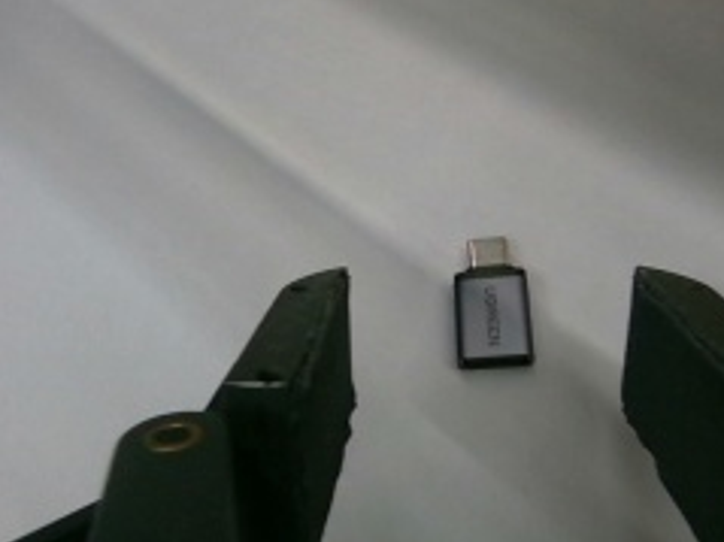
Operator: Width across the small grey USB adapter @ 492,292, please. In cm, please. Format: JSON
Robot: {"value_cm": 1.4}
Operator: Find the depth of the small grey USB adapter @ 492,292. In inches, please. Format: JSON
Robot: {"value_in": 4.9}
